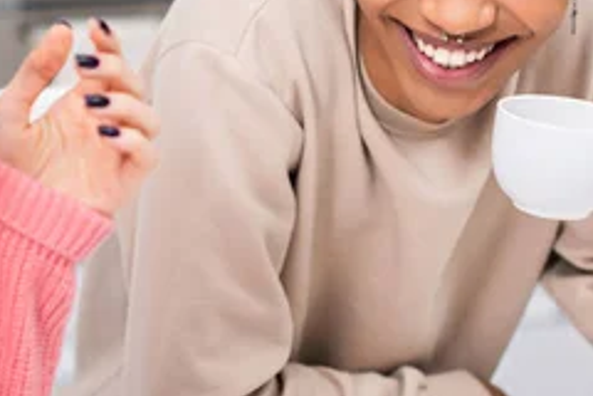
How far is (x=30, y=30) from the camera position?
10.4ft

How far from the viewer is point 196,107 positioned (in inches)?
60.9

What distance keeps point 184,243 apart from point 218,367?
101 mm

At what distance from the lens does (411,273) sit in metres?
1.66

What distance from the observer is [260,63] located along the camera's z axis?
5.16ft

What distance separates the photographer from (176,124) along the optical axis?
1551 mm

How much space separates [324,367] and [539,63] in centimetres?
33

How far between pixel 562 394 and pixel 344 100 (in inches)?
73.6

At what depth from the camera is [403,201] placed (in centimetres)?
163

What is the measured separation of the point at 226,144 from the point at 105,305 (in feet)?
0.98

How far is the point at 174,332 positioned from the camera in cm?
151

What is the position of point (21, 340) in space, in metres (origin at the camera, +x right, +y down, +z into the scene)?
(-0.18, 0.09, 1.24)

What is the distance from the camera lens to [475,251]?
1.71 m

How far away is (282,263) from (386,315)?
112 mm

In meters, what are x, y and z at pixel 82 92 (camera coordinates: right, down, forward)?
(-0.14, -0.07, 1.28)

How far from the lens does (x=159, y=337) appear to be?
151cm

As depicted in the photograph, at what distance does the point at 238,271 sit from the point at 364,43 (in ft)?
0.77

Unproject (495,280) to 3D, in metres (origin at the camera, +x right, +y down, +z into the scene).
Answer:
(0.18, 0.07, 1.74)
